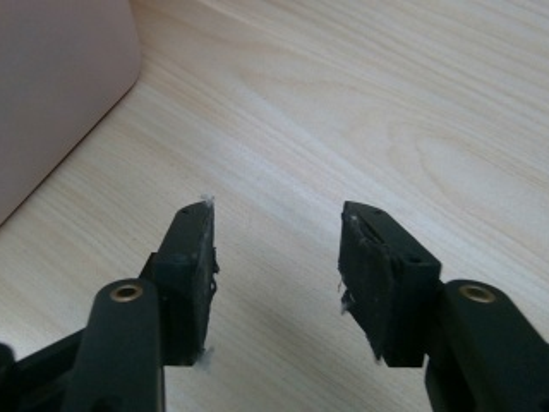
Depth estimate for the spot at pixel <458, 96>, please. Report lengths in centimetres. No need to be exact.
19 cm.
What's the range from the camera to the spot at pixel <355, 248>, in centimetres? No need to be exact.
9 cm.
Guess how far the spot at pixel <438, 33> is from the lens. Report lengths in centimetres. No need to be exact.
20 cm.
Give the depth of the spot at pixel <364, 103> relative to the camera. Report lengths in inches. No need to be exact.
7 in.
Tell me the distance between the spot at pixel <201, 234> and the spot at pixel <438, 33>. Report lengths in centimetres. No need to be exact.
18 cm.
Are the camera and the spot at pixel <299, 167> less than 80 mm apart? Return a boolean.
False
